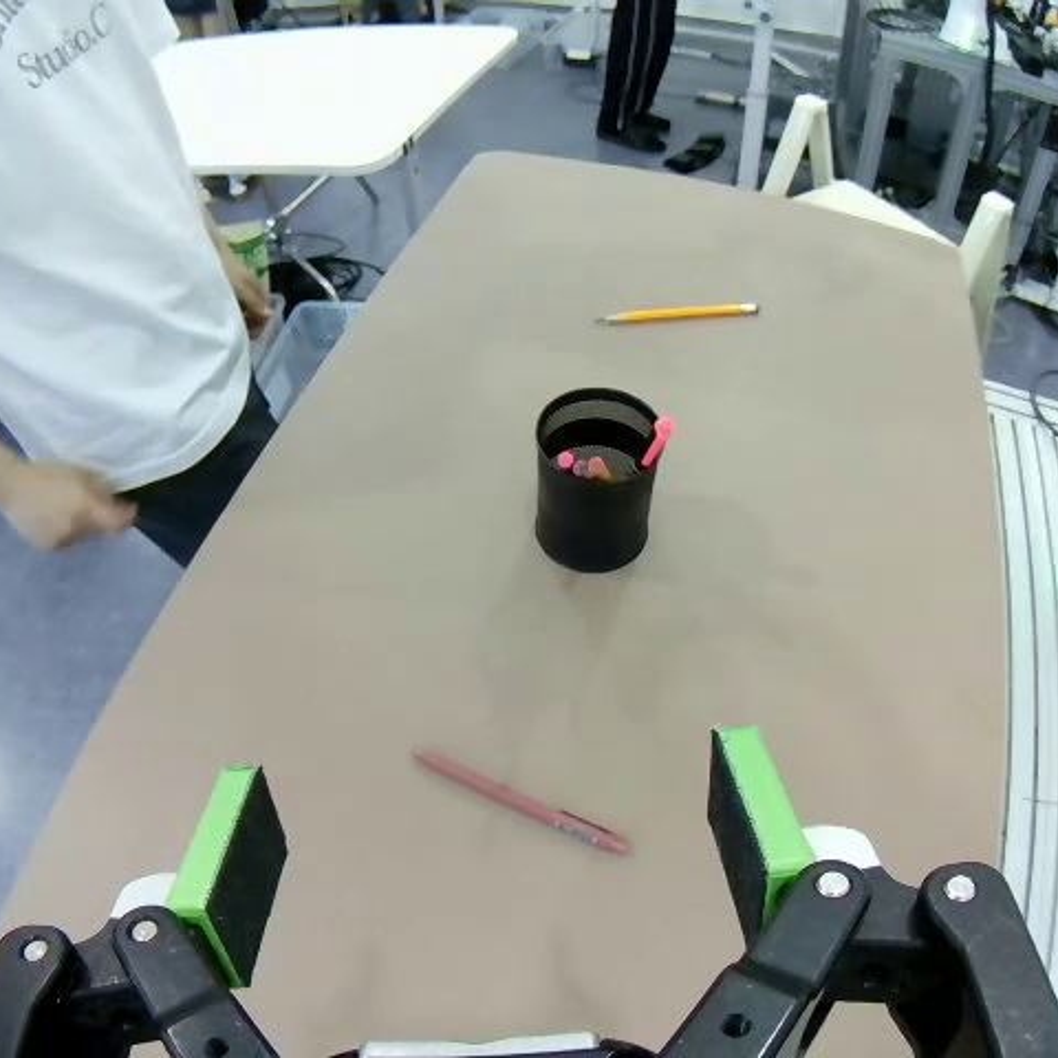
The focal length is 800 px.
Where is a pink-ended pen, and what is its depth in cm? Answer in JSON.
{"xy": [596, 836], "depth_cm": 44.4}
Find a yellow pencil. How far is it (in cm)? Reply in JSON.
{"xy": [693, 309], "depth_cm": 71.3}
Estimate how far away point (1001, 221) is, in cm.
93.5
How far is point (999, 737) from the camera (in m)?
0.46
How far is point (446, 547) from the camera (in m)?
0.58
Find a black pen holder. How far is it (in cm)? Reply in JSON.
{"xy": [591, 523], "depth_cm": 51.3}
